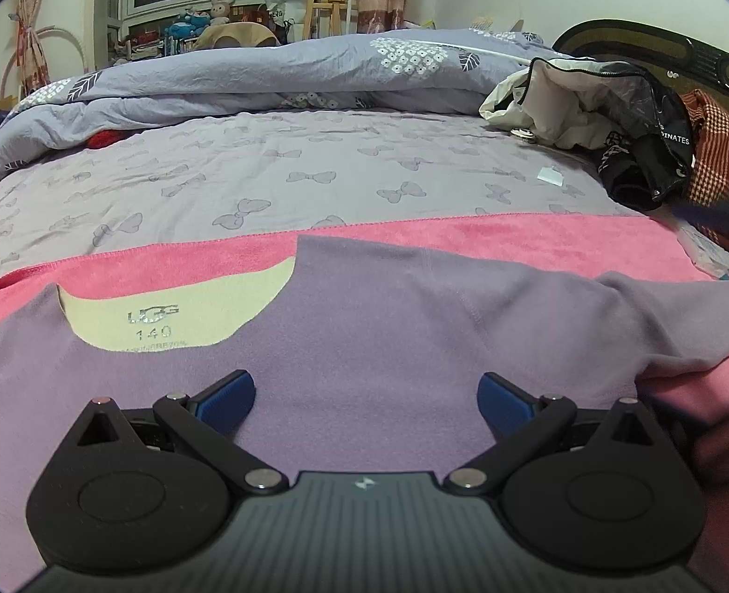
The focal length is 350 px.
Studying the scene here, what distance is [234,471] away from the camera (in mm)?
62

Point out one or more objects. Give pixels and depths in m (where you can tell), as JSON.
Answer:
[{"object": "purple long-sleeved shirt", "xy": [366, 327], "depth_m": 0.169}, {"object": "lilac bow-print sheet", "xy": [320, 178], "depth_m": 0.354}, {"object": "dark headboard", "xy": [646, 43]}, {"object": "pink towel", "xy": [529, 238], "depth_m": 0.290}, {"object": "rolled grey-blue duvet", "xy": [273, 80], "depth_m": 0.596}]

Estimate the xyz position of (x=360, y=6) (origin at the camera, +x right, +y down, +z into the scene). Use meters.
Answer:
(-0.030, -1.623, 1.458)

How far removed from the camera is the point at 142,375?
13.3cm

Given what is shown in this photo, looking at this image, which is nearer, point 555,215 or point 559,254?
point 559,254

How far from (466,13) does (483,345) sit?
86.92 inches

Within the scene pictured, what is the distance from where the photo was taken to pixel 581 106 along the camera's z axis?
1.799 feet

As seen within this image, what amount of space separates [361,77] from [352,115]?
10.9 centimetres

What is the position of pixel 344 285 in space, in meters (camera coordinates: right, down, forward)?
(-0.011, -0.006, 0.196)

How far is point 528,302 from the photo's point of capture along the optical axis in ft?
0.603

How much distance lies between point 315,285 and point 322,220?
0.335 ft

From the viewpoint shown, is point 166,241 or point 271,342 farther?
point 166,241

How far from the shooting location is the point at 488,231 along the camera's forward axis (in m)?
0.289

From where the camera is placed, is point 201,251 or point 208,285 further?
point 201,251

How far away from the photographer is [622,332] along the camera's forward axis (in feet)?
0.496

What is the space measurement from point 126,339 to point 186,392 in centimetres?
5.5

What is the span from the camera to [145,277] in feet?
0.646

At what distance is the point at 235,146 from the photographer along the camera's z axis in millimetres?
443
